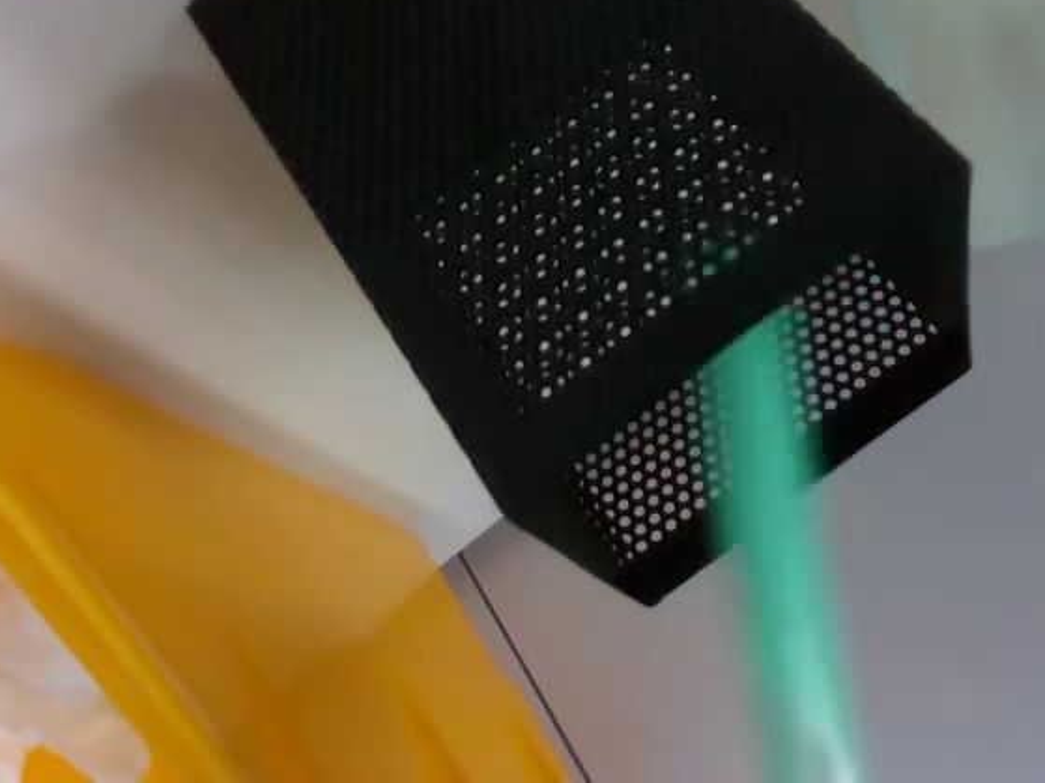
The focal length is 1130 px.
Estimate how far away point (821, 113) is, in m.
0.14
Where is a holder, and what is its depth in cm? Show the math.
Position in the image: (584, 223)
Endpoints: (387, 326), (806, 13)
Span in the image = sqrt((806 - 387)^2 + (326 - 13)^2) = 523 px
Real span: about 7.0 cm
Depth = focal length * real span / span in the image = 1130 * 7.0 / 523 = 15.1 cm
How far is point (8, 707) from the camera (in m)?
0.22
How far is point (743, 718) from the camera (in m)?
0.36
